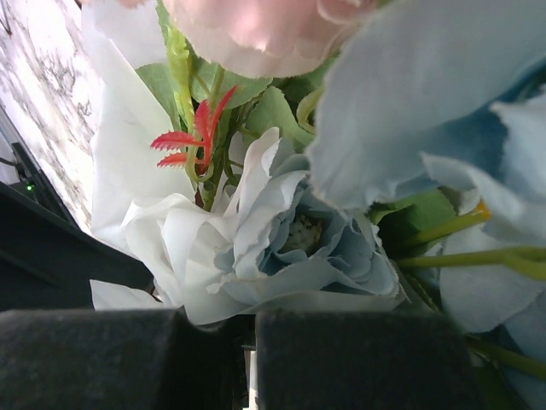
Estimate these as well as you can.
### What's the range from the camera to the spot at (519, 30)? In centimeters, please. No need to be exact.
around 4 centimeters

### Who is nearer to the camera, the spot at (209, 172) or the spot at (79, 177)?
the spot at (209, 172)

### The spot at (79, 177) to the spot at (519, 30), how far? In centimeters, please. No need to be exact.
around 37 centimeters

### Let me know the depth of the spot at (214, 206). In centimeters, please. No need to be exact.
around 9 centimeters

